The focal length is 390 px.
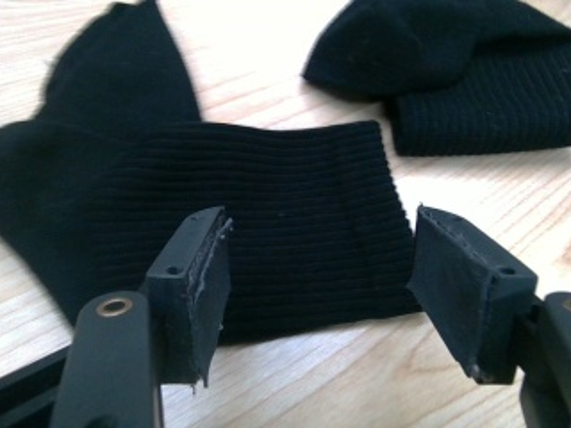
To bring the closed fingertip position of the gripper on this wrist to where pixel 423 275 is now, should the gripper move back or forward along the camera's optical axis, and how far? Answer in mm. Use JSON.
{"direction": "back", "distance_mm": 22}

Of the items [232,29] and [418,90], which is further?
[232,29]

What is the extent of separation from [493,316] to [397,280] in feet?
0.193

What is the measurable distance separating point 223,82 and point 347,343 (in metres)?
0.118

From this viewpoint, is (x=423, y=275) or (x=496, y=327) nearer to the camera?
(x=496, y=327)

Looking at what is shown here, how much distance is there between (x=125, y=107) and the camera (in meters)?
0.148

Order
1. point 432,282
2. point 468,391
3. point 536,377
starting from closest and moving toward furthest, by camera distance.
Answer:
point 536,377 → point 432,282 → point 468,391

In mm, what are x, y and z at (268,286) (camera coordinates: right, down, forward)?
(-5, 23, 124)

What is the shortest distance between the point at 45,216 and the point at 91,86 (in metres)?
0.056

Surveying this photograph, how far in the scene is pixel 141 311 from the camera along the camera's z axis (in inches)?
2.40

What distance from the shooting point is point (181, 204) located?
0.129 meters

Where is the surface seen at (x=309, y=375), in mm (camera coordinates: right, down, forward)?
(7, 48, 116)

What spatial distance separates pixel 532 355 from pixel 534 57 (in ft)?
0.456

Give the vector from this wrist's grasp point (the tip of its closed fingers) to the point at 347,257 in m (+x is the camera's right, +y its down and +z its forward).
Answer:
(0.012, 0.007, 0.016)

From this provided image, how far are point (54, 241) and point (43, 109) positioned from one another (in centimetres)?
5.7

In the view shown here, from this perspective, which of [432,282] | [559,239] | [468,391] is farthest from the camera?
[559,239]

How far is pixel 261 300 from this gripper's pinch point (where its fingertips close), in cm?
2.6

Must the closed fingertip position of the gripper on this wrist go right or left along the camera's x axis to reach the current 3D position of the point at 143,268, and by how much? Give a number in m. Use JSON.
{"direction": "left", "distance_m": 0.047}

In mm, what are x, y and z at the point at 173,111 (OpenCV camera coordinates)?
(-43, -40, 149)

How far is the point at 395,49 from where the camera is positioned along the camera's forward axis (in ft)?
0.488

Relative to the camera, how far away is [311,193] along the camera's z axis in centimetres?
14.0

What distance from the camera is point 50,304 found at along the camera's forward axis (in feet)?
0.400

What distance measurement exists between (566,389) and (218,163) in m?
0.112

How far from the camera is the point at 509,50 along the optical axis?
0.518 feet

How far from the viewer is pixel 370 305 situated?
0.124 metres

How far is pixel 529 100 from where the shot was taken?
148 millimetres

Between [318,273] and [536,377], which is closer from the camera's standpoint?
[536,377]
